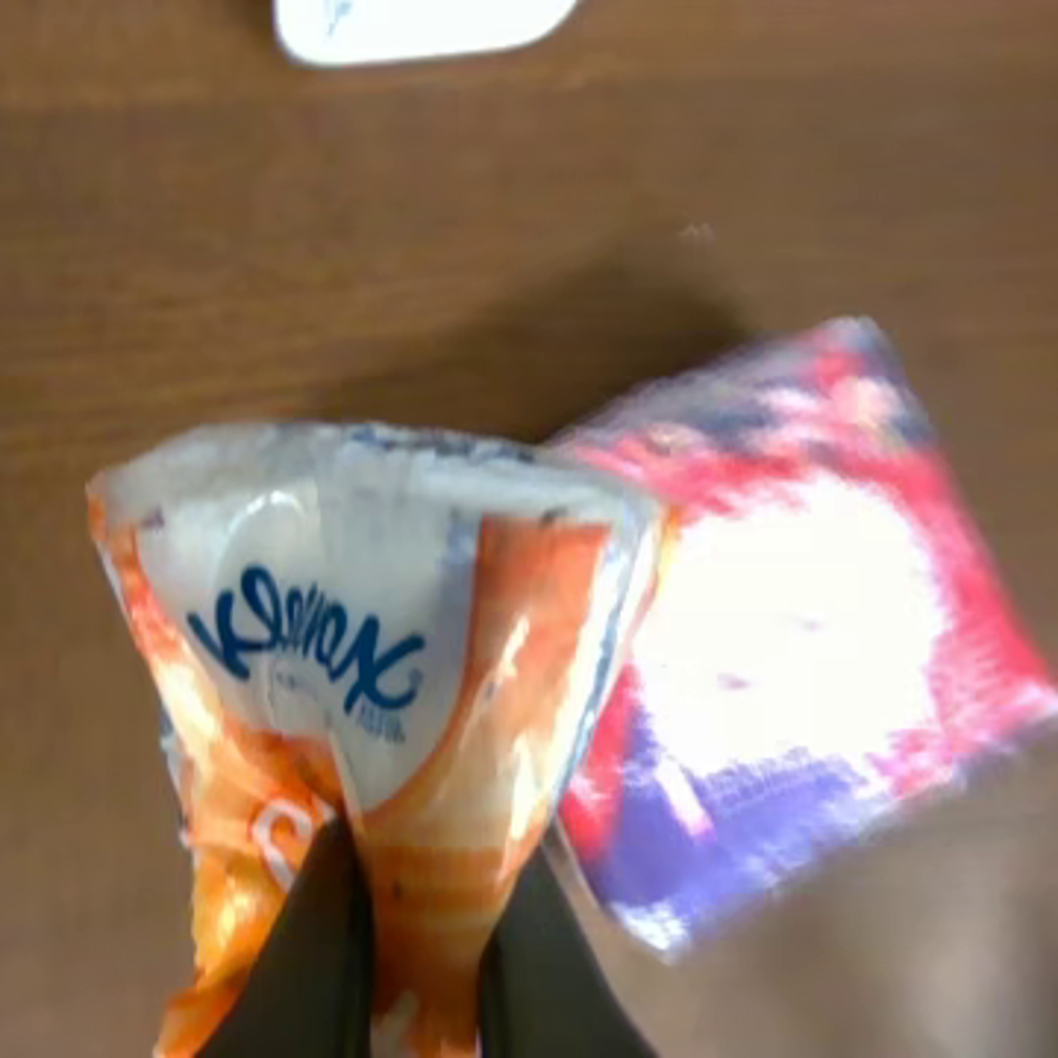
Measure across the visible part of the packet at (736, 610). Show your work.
True span: about 13.1 cm
Opposite edges: (627, 396), (852, 839)
Span in the image = sqrt((852 - 627)^2 + (839 - 396)^2) = 497 px
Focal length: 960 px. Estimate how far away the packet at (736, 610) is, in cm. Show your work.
Depth = focal length * true span / span in the image = 960 * 13.1 / 497 = 25.3 cm
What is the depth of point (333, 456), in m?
0.084
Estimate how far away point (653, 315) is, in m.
0.310
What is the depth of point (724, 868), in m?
0.245
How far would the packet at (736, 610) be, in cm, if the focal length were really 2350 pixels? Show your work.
Depth = focal length * true span / span in the image = 2350 * 13.1 / 497 = 61.9 cm
